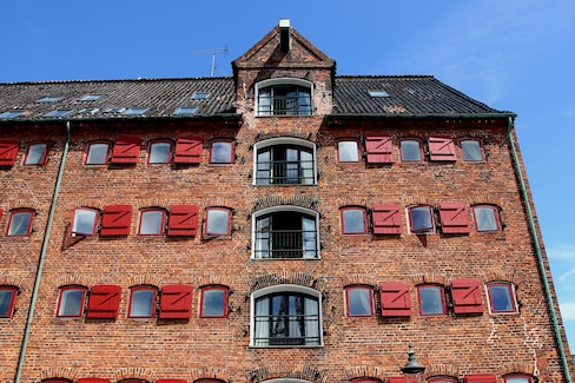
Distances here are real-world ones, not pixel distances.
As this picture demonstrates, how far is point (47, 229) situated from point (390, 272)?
12.3 meters

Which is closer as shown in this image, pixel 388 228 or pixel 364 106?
pixel 388 228

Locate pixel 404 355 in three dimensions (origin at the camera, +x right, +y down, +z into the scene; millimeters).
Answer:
(3763, 5253, 16192)

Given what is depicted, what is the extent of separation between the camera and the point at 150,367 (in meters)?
16.0

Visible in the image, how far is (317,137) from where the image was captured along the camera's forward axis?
20275mm

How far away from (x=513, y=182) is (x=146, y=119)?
14455mm

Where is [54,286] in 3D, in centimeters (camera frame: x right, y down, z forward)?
(-794, 326, 1735)

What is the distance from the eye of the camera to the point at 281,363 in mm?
16037

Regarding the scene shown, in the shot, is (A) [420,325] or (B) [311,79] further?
(B) [311,79]

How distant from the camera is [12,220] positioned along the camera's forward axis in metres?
18.8

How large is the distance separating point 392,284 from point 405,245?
1.62m

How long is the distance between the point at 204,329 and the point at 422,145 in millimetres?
10906

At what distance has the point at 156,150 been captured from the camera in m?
20.3

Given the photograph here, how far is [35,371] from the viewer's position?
1598 centimetres

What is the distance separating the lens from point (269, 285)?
17.1 m

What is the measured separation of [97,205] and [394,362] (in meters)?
11.9

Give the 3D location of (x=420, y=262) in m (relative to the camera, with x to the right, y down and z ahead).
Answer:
(4.62, 2.46, 17.71)

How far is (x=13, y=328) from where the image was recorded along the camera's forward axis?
54.8ft

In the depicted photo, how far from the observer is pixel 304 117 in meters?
20.7

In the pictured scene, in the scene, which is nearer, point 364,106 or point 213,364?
point 213,364

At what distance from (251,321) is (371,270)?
14.6ft
